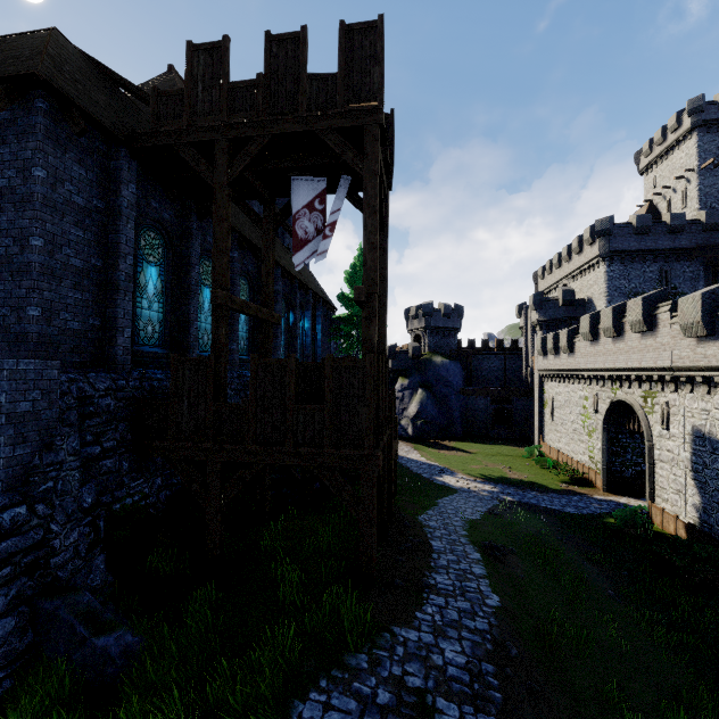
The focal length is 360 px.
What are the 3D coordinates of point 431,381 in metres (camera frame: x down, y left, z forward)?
(2.87, -9.32, 46.97)

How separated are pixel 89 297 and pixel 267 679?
8982mm

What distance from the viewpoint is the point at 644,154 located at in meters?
49.2

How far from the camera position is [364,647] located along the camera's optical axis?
6.29 m

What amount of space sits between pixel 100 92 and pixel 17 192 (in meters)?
4.24

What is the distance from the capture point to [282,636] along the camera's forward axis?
634cm

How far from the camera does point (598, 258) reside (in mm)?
37795

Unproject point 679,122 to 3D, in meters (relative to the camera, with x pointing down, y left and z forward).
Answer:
(-27.95, -37.75, 43.02)

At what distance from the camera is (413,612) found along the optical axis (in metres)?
7.50

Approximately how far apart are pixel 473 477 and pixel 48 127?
29.1 m

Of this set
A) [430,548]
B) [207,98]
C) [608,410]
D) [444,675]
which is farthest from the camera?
[608,410]

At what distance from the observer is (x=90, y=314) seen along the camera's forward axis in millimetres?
9019

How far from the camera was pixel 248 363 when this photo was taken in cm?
1755

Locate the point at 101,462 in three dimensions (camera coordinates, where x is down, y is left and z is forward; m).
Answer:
(2.34, 5.84, 8.24)

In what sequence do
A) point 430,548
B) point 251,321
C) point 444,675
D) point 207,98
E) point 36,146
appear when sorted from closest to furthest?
1. point 444,675
2. point 36,146
3. point 207,98
4. point 430,548
5. point 251,321

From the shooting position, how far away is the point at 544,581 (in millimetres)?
11572

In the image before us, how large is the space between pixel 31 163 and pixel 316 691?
1143 cm

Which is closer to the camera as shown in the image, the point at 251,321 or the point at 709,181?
the point at 251,321

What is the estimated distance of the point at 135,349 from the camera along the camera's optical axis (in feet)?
33.7

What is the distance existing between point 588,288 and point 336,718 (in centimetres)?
4580

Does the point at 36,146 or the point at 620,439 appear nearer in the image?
the point at 36,146

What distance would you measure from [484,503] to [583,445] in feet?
40.1

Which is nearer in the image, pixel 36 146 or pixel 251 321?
pixel 36 146
